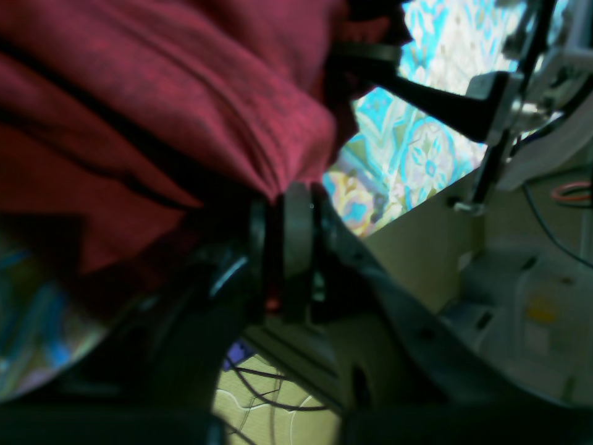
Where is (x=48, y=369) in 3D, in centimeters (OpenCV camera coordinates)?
(-9.9, 5.8, 12.9)

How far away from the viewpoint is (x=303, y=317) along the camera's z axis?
103mm

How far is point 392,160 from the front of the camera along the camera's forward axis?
26.2cm

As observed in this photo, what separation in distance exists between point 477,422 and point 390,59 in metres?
0.191

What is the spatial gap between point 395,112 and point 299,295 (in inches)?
8.05

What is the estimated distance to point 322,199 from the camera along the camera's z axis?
0.107 m

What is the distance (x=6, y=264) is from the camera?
115 mm

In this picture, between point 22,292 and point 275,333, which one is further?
point 275,333

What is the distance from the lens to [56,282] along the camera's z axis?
4.84 inches

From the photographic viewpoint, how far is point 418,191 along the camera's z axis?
29.3 centimetres

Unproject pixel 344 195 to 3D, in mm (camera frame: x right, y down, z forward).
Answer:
(33, -18, 232)

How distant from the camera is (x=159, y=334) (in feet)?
0.200

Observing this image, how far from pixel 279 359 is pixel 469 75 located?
0.328m

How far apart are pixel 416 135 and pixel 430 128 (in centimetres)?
2.3

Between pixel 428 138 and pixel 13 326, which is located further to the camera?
pixel 428 138

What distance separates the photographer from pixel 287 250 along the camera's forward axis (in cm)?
9.8

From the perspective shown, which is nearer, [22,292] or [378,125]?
[22,292]

